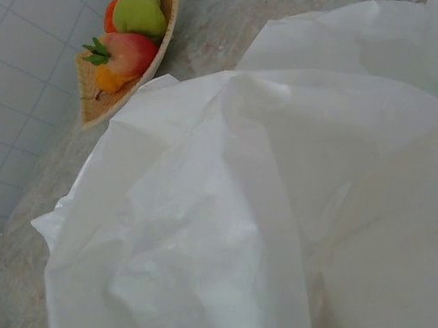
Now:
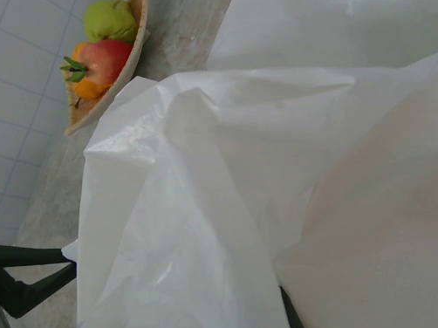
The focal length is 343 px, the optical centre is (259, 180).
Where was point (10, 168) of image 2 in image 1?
[5, 155]
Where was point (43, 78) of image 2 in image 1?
[49, 65]
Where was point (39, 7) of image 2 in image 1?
out of view
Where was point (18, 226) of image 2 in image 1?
[6, 215]
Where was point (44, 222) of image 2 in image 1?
[40, 215]
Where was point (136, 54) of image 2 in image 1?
[162, 54]
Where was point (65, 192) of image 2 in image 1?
[66, 186]
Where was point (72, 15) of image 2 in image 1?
[87, 5]
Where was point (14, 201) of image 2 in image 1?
[5, 189]
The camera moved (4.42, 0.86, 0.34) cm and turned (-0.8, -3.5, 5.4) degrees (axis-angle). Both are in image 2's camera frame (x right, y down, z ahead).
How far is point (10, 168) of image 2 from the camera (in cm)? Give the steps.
Same point in image 1: (5, 155)
Lens distortion: small
Corrected for the turn = (5, 155) rotated by (0.8, 3.5, -5.4) degrees = (35, 173)
Disparity in x = 35 - 10 = 25 px
Pixels from centre = 35 - 259 = -224 px
Depth = (focal length × move right - pixels from centre × move ahead) / disparity = (343 × 4.42 - (-224) × 0.34) / 25 = (1516.06 - (-76.16)) / 25 = 1592.22 / 25 = 63.7 cm
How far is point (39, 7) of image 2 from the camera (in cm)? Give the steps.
Same point in image 1: out of view, so can't triangulate
Estimated depth ≈ 63.1 cm
